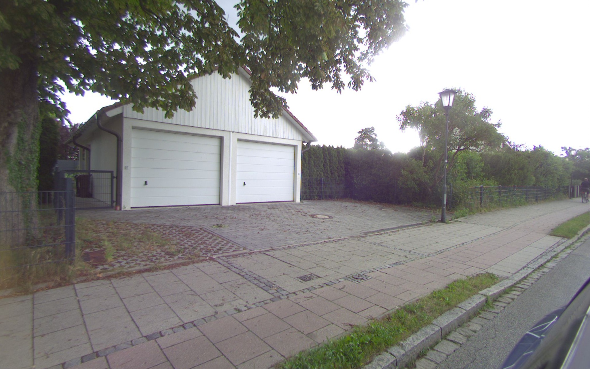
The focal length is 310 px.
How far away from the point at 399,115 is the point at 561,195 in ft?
59.7

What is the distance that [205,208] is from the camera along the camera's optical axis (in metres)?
9.54

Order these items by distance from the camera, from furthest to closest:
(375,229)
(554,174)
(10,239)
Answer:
1. (554,174)
2. (375,229)
3. (10,239)

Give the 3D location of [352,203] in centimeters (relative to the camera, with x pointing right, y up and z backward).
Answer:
(271, -97, -1347)

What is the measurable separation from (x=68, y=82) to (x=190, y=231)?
3.27m

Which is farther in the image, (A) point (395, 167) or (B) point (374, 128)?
(B) point (374, 128)

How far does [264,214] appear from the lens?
9.16m

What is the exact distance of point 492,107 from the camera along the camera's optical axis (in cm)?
1196

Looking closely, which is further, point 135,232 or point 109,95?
point 135,232

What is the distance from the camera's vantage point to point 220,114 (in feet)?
33.6

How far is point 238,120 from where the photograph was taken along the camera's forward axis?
10696 millimetres

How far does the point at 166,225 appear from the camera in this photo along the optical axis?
674 centimetres

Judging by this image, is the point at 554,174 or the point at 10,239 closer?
the point at 10,239

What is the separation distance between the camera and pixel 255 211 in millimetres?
9595

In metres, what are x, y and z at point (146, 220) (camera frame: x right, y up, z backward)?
(-3.40, -0.89, -7.18)

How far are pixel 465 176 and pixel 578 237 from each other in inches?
303

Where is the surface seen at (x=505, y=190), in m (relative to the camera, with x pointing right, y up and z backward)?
(10.92, -0.45, -15.56)

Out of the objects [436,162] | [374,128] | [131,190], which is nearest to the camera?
[131,190]

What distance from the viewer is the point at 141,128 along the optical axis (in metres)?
8.84

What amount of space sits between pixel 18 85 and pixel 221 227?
419 cm

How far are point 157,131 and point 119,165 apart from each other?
55.1 inches

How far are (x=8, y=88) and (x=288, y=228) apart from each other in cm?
552

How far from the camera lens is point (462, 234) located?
791 centimetres
